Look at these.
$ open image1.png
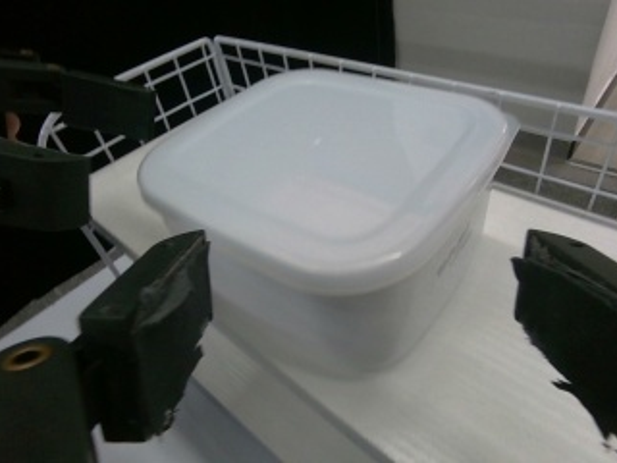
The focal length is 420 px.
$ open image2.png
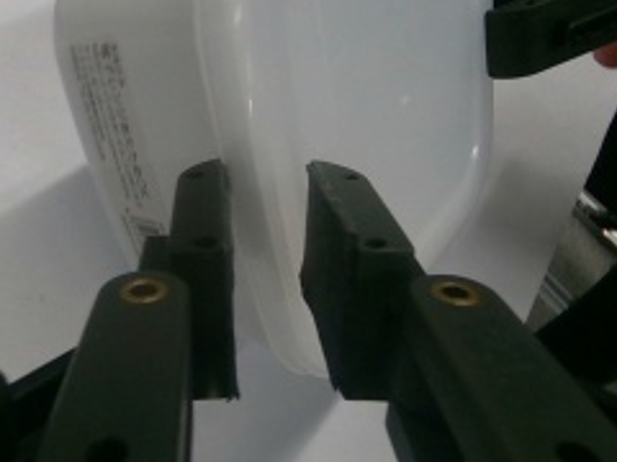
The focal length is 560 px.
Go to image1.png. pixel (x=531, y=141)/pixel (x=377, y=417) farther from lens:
pixel (x=531, y=141)
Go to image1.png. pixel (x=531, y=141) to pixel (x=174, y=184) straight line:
184.3 centimetres
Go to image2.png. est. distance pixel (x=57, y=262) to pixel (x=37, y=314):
1.7 centimetres
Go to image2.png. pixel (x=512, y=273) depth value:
27.3 centimetres
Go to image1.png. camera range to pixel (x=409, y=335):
15.3 centimetres
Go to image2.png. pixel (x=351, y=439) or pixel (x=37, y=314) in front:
pixel (x=37, y=314)
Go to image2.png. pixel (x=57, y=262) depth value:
15.8 centimetres
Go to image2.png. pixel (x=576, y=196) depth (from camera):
34.1 centimetres
